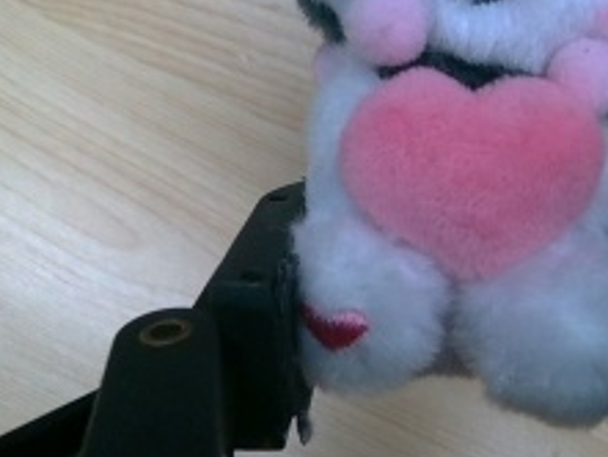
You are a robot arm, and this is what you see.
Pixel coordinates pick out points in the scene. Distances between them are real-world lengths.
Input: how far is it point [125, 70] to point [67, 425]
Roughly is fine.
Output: 5 inches
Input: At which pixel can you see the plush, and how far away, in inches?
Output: [482, 141], 2 inches
